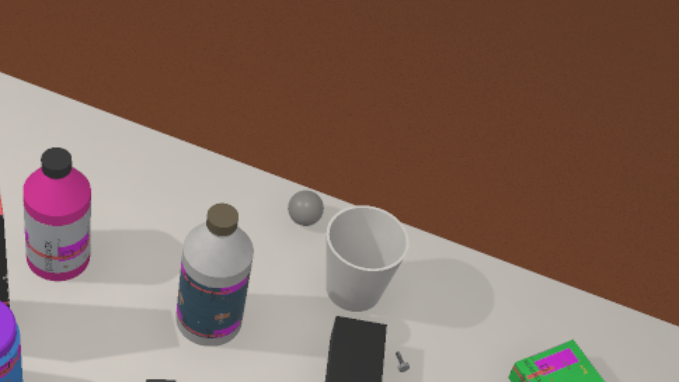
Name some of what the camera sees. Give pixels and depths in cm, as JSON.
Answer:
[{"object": "box", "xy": [352, 381], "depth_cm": 126.9}, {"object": "bottle", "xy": [58, 218], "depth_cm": 126.1}]

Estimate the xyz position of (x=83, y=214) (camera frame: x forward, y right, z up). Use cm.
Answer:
(128.0, -25.7, -2.3)

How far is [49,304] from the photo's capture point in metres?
1.32

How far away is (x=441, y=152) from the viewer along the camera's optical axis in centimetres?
280.4

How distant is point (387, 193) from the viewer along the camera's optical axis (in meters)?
2.70

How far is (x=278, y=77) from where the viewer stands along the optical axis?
113.29 inches

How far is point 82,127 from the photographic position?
1486 millimetres

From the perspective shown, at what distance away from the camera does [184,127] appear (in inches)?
107.75

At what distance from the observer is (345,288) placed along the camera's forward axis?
133.9cm

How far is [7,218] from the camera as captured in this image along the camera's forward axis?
138.2 centimetres

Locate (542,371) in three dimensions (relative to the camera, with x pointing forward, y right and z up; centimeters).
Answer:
(132.6, 20.6, -18.4)
